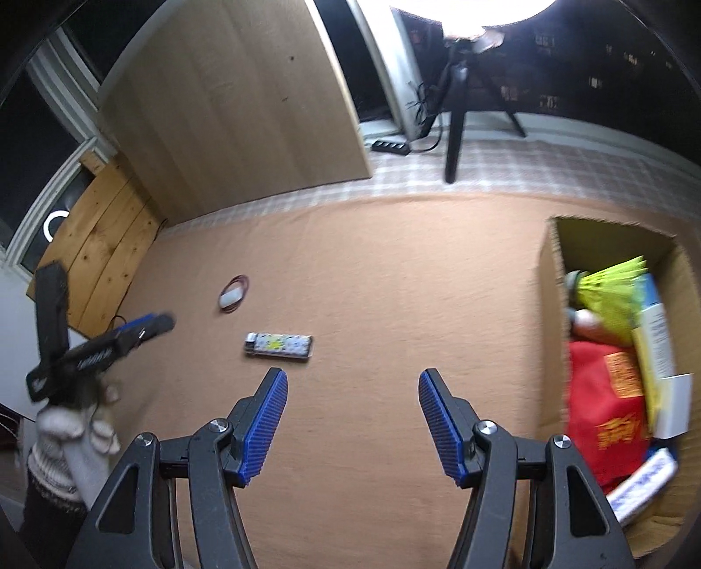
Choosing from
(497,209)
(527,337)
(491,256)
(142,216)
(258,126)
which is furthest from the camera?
(142,216)

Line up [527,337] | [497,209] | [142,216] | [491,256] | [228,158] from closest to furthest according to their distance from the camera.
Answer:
[527,337] → [491,256] → [497,209] → [228,158] → [142,216]

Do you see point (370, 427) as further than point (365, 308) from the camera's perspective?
No

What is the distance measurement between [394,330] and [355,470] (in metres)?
0.123

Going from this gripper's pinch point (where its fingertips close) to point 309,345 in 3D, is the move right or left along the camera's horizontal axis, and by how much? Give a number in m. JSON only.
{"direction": "left", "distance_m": 0.040}

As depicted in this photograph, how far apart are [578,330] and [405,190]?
25.4 cm

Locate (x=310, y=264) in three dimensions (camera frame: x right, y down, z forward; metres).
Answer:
(-0.047, -0.044, 0.305)

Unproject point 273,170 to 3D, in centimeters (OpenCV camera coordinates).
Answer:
(-12.3, -20.8, 38.0)

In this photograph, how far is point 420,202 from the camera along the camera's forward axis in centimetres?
29.2

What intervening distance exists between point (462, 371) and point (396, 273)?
11.3 centimetres

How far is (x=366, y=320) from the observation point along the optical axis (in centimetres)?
24.5

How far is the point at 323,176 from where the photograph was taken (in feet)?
1.205

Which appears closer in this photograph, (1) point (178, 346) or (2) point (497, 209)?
(2) point (497, 209)

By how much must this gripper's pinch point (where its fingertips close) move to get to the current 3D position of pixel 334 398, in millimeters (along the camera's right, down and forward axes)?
(-16, 45, 91)

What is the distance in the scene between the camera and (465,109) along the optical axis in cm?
23.6

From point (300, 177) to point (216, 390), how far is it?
0.321 metres

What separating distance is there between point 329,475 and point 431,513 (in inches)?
3.44

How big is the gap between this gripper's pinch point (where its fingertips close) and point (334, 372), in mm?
107

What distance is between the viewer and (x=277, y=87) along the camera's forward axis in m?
0.263

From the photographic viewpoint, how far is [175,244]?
49.4 centimetres

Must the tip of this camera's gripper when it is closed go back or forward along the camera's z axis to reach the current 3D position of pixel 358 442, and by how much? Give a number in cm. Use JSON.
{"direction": "forward", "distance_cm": 6.5}

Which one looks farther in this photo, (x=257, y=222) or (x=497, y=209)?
(x=257, y=222)

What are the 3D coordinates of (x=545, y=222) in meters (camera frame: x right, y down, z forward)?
(0.204, -0.084, 0.221)

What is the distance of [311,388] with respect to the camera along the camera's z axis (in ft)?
0.760

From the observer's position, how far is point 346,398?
0.710 ft

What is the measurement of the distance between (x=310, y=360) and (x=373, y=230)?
0.157 metres

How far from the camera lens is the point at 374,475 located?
0.177 meters
